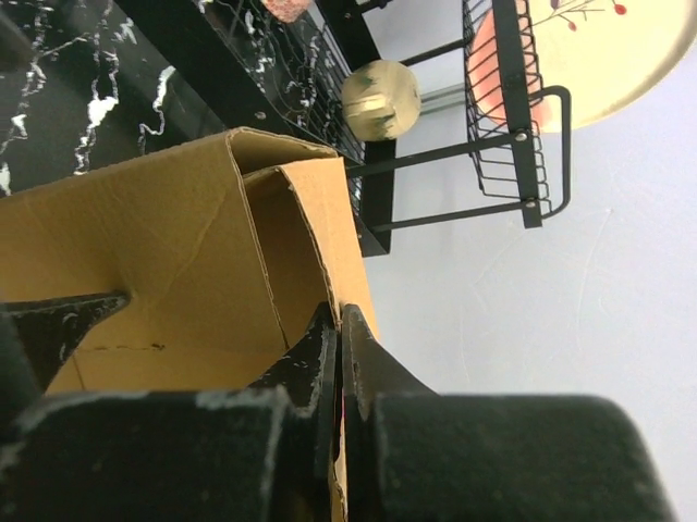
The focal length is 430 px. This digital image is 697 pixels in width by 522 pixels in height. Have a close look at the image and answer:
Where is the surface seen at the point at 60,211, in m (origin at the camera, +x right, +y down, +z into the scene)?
(-0.087, -0.016, 0.126)

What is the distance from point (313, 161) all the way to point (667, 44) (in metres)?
0.456

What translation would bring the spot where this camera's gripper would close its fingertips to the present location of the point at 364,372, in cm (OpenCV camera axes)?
(0.4, 0.2, -6.2)

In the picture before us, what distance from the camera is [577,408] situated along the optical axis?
0.033m

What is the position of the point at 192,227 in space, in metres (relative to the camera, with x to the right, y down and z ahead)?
(-0.043, -0.010, 0.114)

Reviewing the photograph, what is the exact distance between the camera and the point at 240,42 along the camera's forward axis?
0.420 meters

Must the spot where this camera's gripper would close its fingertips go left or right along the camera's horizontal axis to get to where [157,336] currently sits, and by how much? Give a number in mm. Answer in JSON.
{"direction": "left", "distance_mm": 60}

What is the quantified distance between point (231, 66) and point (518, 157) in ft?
0.786

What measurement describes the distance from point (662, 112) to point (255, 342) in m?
0.653

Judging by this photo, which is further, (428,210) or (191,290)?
(428,210)

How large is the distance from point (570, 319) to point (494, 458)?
551 millimetres

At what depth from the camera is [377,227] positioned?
49.1 centimetres

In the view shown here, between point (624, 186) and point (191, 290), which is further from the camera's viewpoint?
point (624, 186)

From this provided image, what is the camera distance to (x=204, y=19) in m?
0.268

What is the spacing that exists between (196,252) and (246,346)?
31 millimetres

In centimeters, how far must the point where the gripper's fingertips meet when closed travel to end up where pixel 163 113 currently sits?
25.8

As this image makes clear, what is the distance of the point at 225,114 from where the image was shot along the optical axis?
0.340 metres

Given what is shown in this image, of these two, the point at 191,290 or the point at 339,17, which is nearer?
the point at 191,290

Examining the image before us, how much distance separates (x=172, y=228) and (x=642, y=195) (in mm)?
592

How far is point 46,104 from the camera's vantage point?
0.241 metres

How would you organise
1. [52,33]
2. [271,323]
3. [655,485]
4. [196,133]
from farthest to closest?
[196,133] → [52,33] → [271,323] → [655,485]

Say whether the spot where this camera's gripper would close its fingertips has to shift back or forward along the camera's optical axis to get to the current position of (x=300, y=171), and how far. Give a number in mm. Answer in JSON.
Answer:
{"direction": "back", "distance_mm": 32}

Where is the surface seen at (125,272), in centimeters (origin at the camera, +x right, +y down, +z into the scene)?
(-6.8, 0.2, 12.7)

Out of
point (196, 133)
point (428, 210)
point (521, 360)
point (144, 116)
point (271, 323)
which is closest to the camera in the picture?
point (271, 323)

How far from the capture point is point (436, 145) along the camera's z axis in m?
0.714

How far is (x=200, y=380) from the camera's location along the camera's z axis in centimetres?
13.7

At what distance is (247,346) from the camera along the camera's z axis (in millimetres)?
125
